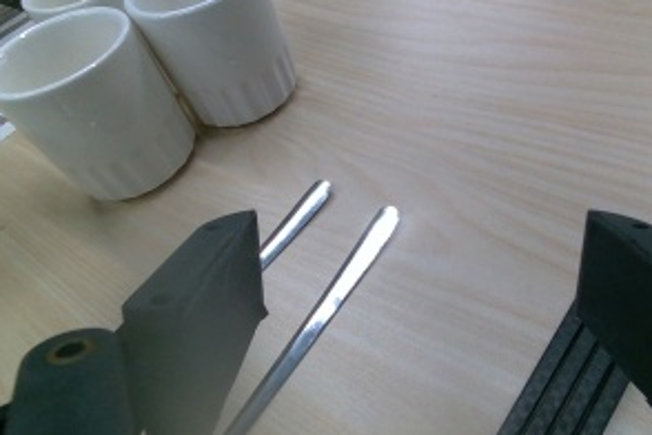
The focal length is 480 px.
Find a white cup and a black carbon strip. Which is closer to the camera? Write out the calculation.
White cup: at (69, 81), depth ≈ 18.0 cm
Black carbon strip: at (553, 427), depth ≈ 13.9 cm
Depths: 13.9 < 18.0
Closer to the camera: black carbon strip
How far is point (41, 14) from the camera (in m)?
0.223
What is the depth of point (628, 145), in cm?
20.1
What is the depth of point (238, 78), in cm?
22.7
